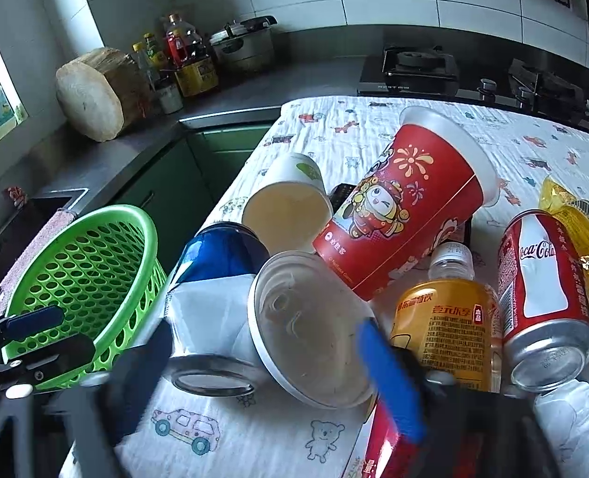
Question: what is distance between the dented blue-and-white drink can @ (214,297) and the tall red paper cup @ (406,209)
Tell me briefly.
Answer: ~12.0 centimeters

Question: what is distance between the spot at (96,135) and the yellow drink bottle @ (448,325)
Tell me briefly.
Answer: ~100.2 centimeters

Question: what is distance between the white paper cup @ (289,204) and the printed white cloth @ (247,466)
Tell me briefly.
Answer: ~17.9 centimeters

